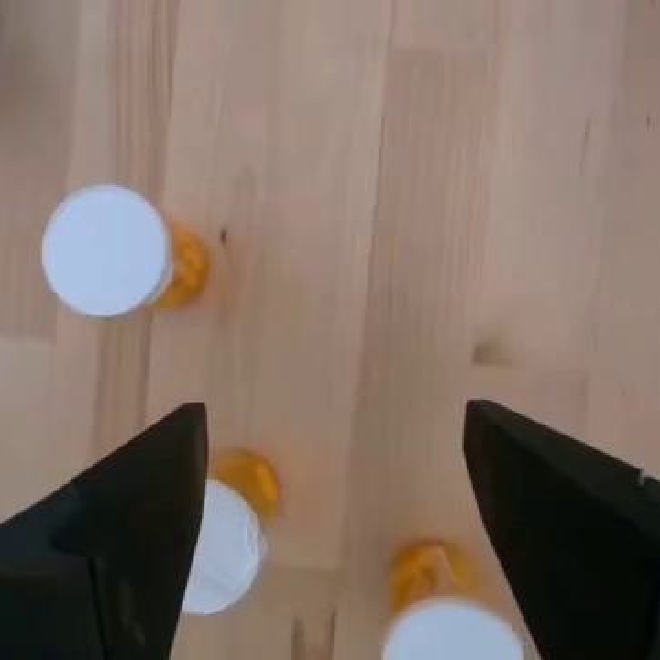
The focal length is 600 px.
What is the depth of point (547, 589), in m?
0.081
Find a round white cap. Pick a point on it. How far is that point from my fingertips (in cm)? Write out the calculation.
Where the fingertips would meet: at (345, 427), depth ≈ 10.9 cm
Round white cap: at (448, 629), depth ≈ 18.3 cm
Forward = object depth − fingertip depth = 18.3 − 10.9 = 7.4 cm
Right of the fingertips ≈ 3.9 cm
Down from the fingertips ≈ 7.6 cm
Total distance = √(forward² + right² + down²) = √(7.4² + 3.9² + 7.6²) = 11.3 cm
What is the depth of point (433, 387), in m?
0.247
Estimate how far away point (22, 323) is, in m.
0.271
